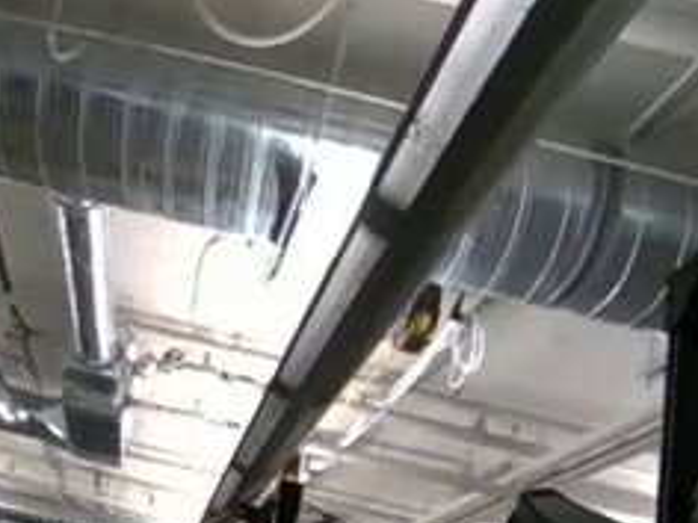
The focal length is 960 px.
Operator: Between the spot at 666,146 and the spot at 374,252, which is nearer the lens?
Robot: spot at 374,252
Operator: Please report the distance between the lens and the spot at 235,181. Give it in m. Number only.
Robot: 2.40
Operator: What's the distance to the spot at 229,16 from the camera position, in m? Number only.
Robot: 2.40
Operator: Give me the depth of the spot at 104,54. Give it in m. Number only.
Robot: 2.33
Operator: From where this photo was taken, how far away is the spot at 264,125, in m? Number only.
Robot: 2.30
